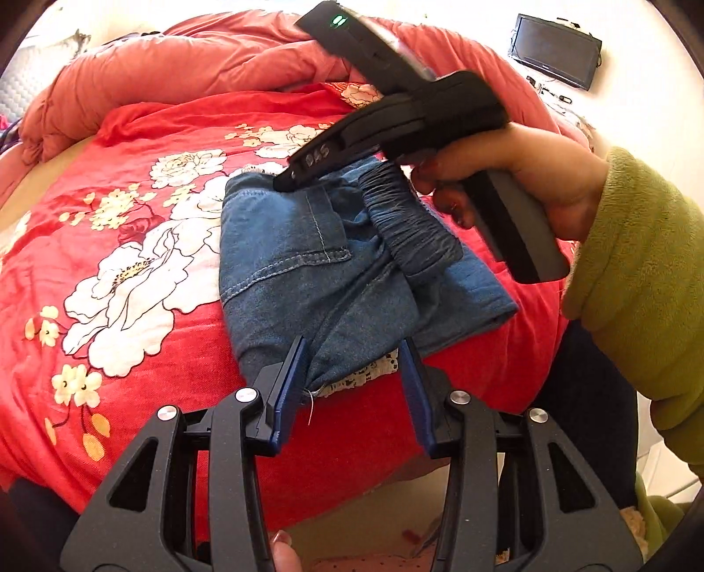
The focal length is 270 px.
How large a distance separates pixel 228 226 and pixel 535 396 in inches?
12.40

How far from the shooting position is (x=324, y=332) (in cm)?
13.2

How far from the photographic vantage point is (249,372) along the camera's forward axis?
116 mm

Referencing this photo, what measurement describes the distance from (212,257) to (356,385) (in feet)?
0.440

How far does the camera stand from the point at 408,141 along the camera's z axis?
0.107 m

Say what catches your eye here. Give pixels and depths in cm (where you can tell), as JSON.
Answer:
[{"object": "red floral blanket", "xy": [132, 220], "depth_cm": 20.2}, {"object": "green sleeve", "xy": [638, 264]}, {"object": "dark screen", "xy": [554, 48]}, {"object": "bunched orange quilt", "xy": [176, 66]}]

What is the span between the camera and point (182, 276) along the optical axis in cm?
16.1

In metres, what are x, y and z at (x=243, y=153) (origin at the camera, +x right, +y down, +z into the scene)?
(-0.151, -0.178, 0.327)

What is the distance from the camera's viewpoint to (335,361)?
0.410 ft

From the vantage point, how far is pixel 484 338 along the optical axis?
0.179 m

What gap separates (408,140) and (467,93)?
35 mm

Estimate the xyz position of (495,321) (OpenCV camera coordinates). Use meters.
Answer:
(0.105, 0.029, 0.177)

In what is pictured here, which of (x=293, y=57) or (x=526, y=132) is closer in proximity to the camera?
(x=526, y=132)

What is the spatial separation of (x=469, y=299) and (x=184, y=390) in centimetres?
18.1

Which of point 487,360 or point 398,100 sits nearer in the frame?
point 398,100

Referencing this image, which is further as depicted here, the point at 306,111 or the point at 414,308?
the point at 306,111

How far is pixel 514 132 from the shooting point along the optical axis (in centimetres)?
8.9

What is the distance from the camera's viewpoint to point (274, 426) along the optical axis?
0.226ft
